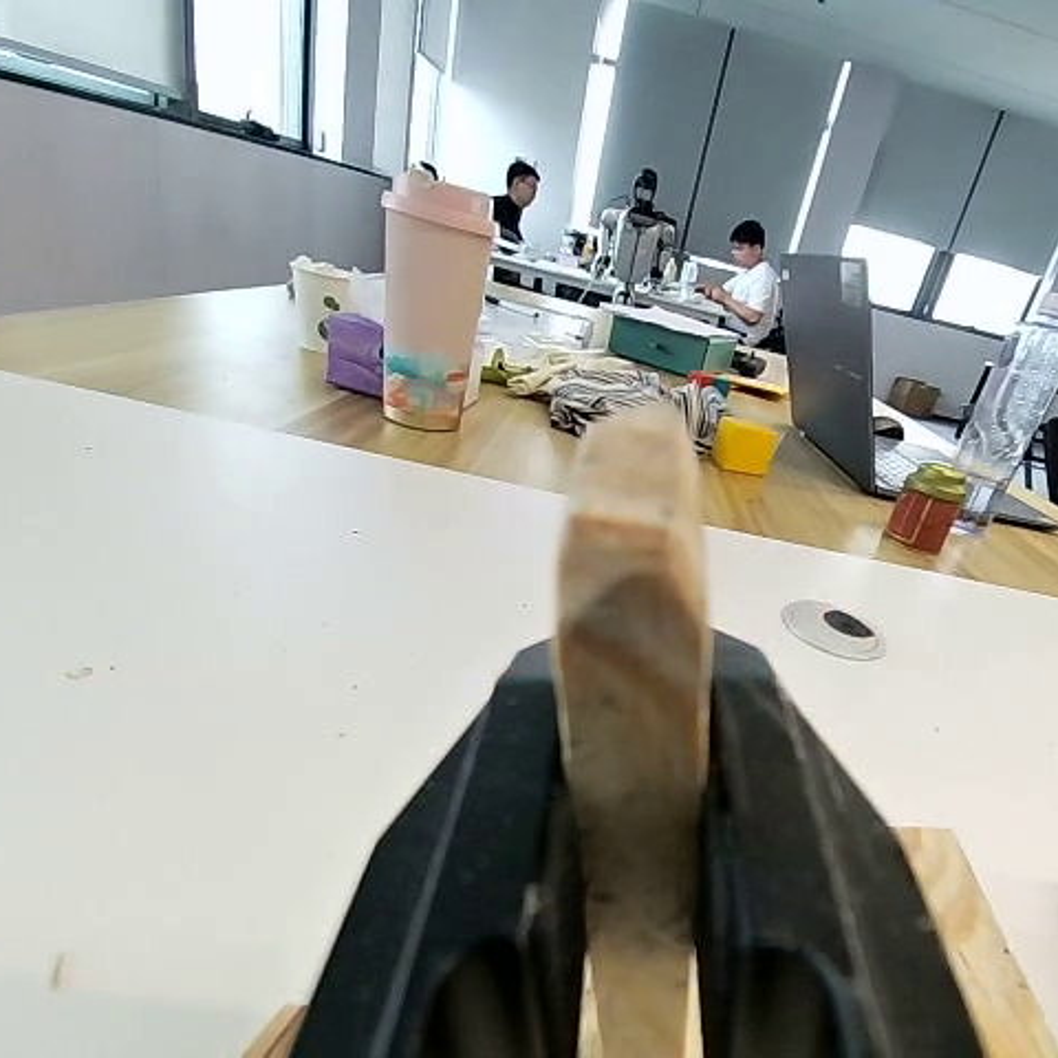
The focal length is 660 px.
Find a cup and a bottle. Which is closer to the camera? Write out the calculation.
Cup: at (439, 230), depth ≈ 47.8 cm
Bottle: at (1037, 353), depth ≈ 59.2 cm
Depths: 47.8 < 59.2
Closer: cup
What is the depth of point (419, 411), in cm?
53.6
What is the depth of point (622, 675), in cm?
5.9
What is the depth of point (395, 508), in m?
0.363
